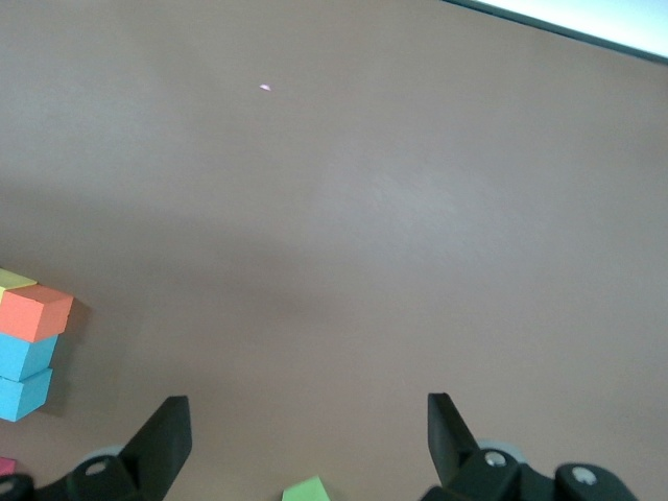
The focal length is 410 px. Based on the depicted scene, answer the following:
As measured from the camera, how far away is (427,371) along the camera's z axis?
607mm

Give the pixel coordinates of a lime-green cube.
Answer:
(307,488)

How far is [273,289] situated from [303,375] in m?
0.138

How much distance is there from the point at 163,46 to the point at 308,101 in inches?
8.94

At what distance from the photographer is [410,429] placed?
0.615m

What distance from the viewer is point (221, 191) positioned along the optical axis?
1.956 ft

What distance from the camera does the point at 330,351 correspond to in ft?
2.001

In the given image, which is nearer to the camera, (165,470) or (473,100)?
(165,470)

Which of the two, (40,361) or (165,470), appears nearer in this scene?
(165,470)

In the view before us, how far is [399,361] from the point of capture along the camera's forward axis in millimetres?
608

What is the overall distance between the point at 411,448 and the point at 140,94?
0.669 metres

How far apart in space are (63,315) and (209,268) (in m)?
0.232

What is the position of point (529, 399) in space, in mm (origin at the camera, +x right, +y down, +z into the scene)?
(292, 222, 605)

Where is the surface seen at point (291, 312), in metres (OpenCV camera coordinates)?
(-0.067, 0.091, 0.607)

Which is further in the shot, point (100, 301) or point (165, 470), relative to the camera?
point (100, 301)

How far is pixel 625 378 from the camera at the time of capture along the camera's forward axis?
59.7cm

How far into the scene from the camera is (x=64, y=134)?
0.597 m

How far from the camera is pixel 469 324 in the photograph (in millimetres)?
600
